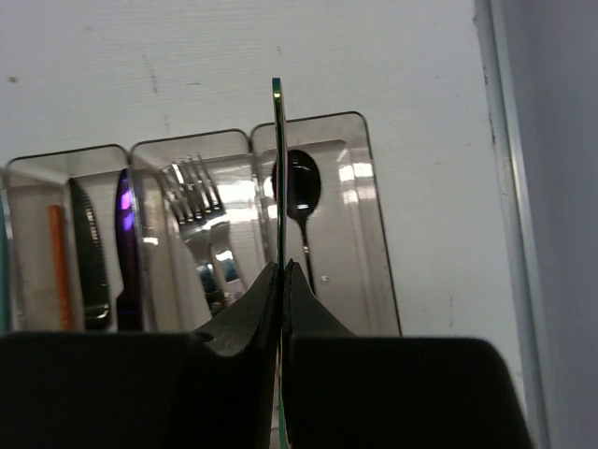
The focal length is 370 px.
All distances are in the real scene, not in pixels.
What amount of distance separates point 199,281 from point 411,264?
17.3 cm

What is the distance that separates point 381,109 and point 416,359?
0.988ft

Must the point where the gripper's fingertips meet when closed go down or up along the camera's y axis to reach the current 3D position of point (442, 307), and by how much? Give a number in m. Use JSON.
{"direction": "down", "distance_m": 0.047}

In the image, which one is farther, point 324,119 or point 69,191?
point 69,191

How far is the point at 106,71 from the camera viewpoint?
11.65 inches

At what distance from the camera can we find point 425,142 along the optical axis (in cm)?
30.7

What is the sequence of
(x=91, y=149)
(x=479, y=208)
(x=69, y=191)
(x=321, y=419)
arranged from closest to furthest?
(x=321, y=419)
(x=91, y=149)
(x=69, y=191)
(x=479, y=208)

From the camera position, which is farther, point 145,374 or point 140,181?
point 140,181

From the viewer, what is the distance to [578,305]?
308 millimetres

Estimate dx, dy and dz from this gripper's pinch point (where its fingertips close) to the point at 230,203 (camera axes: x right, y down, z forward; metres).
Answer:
(-0.049, -0.038, 0.146)

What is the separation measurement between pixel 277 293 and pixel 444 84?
27.9cm

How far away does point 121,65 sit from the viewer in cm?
29.7

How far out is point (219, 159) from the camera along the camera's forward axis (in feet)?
0.967

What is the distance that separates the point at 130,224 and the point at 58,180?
0.066 meters

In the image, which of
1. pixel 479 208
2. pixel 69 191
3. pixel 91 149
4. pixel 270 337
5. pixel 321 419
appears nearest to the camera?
pixel 321 419

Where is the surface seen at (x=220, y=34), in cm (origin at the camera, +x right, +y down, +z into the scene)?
(-6.6, -16.3, 30.2)

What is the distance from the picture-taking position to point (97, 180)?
291mm

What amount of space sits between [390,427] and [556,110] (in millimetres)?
371

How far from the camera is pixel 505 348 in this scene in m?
0.303

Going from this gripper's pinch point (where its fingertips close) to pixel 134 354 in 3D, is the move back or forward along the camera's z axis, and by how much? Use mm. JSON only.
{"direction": "back", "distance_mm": 117}

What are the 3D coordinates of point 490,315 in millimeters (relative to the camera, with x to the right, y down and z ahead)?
(159, 71, 303)

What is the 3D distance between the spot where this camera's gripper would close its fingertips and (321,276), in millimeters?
151

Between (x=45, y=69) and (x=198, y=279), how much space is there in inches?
8.30

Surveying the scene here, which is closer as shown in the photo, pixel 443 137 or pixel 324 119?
pixel 324 119

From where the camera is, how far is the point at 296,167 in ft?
0.913

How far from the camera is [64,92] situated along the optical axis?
0.293 meters

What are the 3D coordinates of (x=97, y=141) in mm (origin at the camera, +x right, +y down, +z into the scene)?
(-163, -71, 293)
